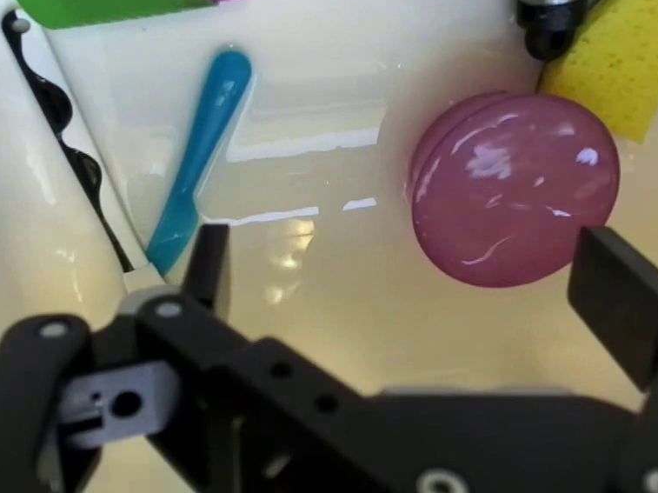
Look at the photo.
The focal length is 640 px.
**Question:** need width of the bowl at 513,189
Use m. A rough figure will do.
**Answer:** Roughly 0.12 m

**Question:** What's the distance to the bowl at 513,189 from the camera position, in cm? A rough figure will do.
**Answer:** Roughly 35 cm

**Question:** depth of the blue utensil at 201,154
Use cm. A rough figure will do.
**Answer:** Roughly 38 cm

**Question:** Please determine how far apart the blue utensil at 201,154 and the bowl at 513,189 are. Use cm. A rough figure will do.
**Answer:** Roughly 18 cm

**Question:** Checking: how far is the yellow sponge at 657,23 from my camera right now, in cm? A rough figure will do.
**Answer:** Roughly 35 cm

